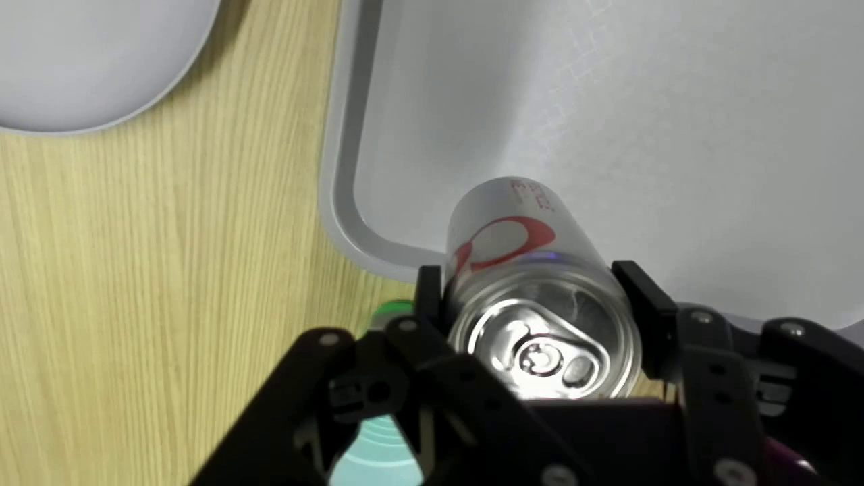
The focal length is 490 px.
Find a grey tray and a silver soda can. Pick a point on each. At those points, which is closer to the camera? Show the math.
Grey tray: pixel (673, 106), depth ~ 29.4 cm
Silver soda can: pixel (538, 312), depth ~ 13.5 cm
Comparison: 13.5 < 29.4
Closer to the camera: silver soda can
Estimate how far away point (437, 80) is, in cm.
29.2
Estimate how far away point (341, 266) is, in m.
0.35
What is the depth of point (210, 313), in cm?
37.1
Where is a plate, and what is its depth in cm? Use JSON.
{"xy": [97, 55], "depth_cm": 29.1}
